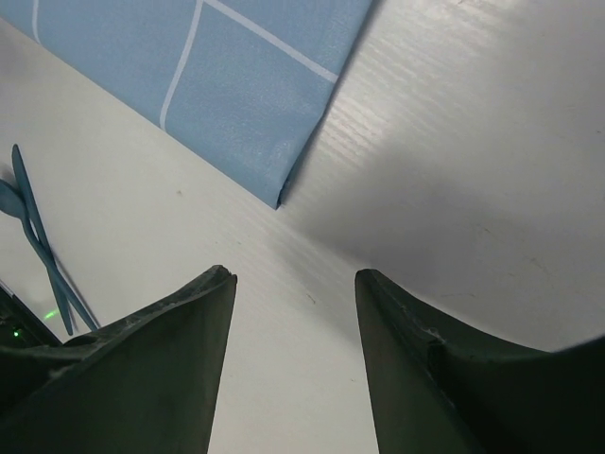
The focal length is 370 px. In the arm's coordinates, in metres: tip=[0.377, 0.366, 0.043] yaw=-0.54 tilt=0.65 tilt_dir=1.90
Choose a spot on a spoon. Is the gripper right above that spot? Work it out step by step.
Spoon: at (15, 200)
Where the gripper would land: (321, 244)
Gap right in the image ≈ -0.276 m
Gap up in the image ≈ -0.037 m, ignoring height (the point only appears above the landing spot because of the viewpoint)
Image right, in the arm's axes = (cos(yaw), sin(yaw)) = (cos(-0.54), sin(-0.54)) = (0.858, -0.514)
Image up, in the arm's axes = (-sin(yaw), cos(yaw)) = (0.514, 0.858)
Move = gap right * image right + gap up * image up = -0.276 * (0.858, -0.514) + (-0.037) * (0.514, 0.858) = (-0.256, 0.110) m
New position = tip + move = (0.377, 0.366) + (-0.256, 0.110) = (0.121, 0.476) m
Length of the move = sqrt((-0.256)^2 + 0.110^2) = 0.279 m
Lined up (within 0.02 m)? 0.279 >= 0.02, so no
